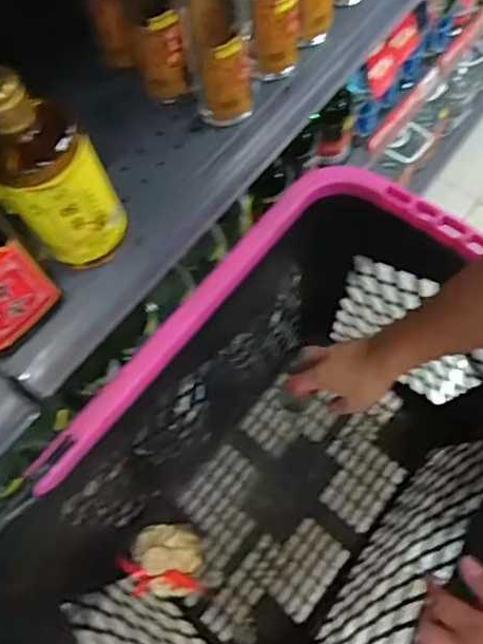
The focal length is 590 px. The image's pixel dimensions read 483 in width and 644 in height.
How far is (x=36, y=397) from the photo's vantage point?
0.496m

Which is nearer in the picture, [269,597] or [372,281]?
[372,281]

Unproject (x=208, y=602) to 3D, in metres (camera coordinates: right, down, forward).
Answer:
(-0.047, 0.395, 0.902)

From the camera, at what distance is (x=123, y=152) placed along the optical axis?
537mm

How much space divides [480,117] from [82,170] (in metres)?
1.179

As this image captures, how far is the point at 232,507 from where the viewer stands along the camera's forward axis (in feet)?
3.106

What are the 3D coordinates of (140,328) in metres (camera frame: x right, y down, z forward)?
(-0.118, 0.005, 0.696)

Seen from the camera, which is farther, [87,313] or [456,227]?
[456,227]

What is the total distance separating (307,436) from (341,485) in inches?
3.43

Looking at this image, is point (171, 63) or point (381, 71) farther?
point (381, 71)

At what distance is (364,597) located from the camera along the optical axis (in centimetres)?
73.1

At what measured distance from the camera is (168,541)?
2.506 feet

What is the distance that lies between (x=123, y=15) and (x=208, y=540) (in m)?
0.736

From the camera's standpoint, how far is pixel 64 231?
0.440m

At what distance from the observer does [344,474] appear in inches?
37.31

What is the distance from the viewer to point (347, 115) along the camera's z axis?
31.23 inches

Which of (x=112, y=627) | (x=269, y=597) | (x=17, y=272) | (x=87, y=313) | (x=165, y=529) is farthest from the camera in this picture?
(x=269, y=597)

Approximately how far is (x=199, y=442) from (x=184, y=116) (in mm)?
545

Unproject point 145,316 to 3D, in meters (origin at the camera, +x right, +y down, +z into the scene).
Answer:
(-0.113, -0.009, 0.693)

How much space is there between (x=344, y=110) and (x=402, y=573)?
1.883ft

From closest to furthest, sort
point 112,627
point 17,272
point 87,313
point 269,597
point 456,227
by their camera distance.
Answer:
point 17,272 → point 87,313 → point 456,227 → point 112,627 → point 269,597

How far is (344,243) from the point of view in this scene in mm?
720

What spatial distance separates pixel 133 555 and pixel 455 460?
428 mm
